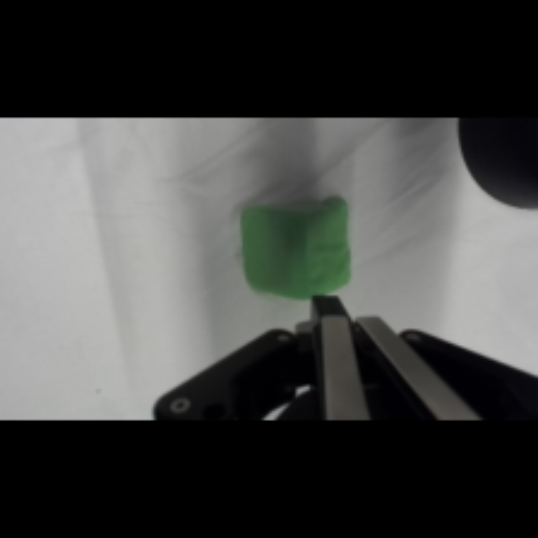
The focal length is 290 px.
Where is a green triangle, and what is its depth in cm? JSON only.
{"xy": [296, 246], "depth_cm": 23.9}
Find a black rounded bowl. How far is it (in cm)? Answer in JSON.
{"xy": [505, 157], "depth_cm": 23.8}
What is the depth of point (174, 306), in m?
0.29
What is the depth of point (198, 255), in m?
0.28
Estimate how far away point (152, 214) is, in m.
0.27
